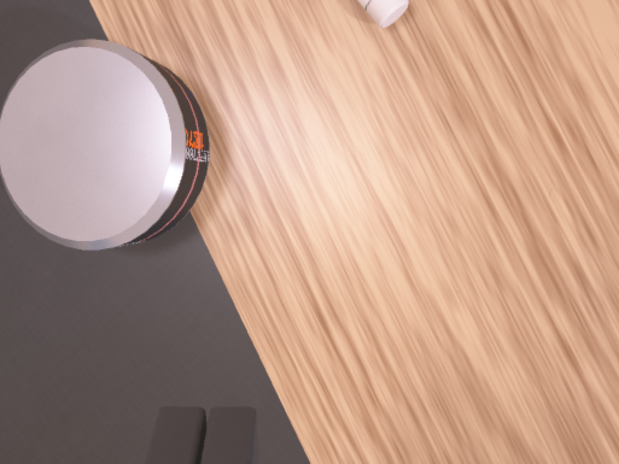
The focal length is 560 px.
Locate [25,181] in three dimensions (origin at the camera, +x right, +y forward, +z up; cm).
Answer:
(-11.6, 22.7, 2.1)

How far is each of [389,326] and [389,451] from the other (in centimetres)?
5.4

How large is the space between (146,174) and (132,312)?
7.7 cm

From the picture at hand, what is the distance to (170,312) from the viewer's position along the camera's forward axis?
0.257 metres

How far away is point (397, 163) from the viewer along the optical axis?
23.4cm

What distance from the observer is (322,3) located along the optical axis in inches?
9.24

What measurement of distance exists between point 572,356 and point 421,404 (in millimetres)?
63

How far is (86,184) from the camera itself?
222 mm

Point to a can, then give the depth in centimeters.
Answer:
(101, 146), 21.9 centimeters

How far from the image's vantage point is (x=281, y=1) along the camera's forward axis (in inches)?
9.36

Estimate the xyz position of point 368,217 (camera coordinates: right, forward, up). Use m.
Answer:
(0.025, 0.237, 0.006)

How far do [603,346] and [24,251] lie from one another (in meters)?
0.259

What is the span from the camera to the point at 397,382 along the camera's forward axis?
0.240 meters

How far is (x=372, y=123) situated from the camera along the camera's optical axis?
234 mm

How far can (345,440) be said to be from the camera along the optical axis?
24.6 centimetres
